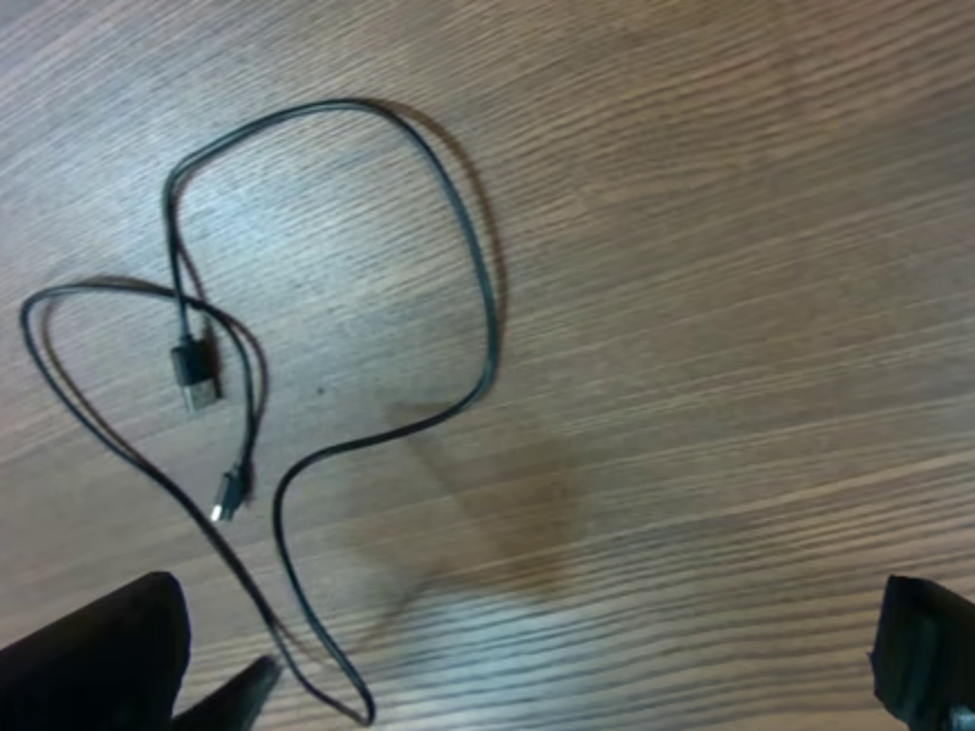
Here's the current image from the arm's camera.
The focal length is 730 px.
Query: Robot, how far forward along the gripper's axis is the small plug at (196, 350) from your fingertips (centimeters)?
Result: 20.4 centimeters.
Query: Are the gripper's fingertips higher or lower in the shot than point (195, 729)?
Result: Higher.
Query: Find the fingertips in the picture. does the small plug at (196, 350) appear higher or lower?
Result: Higher.
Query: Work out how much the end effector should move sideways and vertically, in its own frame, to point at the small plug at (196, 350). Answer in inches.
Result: Left: 5.8 inches, down: 2.2 inches.
